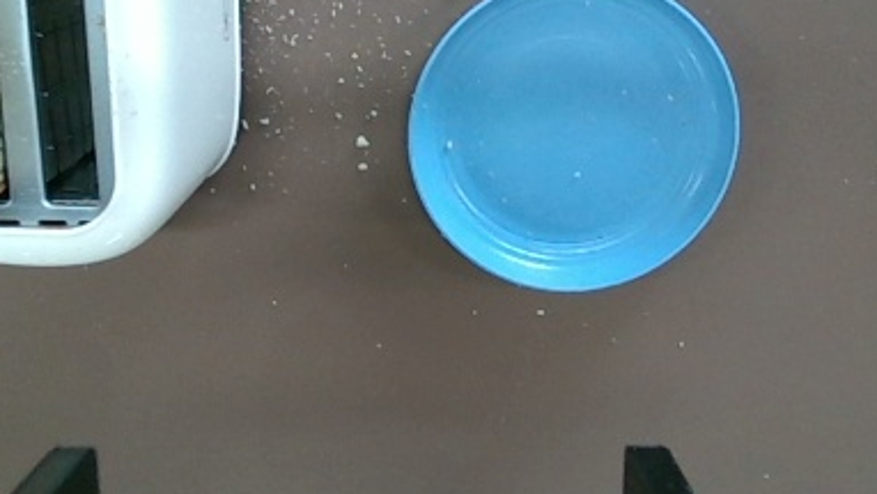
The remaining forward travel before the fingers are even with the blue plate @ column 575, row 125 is 15 inches.
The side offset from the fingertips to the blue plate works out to 4 inches to the right.
